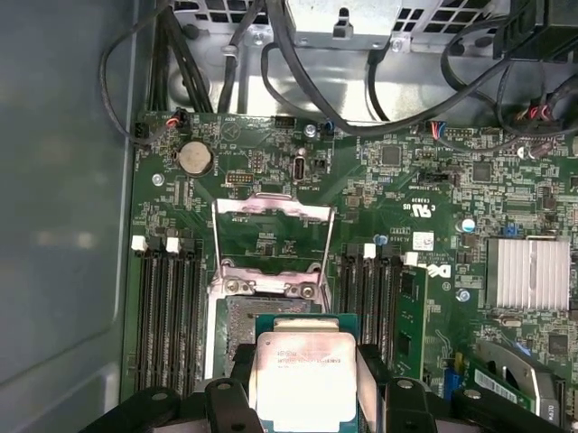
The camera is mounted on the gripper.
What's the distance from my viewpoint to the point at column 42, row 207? I'd say 0.149 m.
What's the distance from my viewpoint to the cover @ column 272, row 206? I'd say 0.224 m.
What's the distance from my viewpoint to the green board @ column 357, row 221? I'd say 0.225 m.
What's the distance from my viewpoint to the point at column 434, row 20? I'd say 0.221 m.
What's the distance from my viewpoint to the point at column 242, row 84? I'd say 0.243 m.
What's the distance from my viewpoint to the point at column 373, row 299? I'd say 0.220 m.
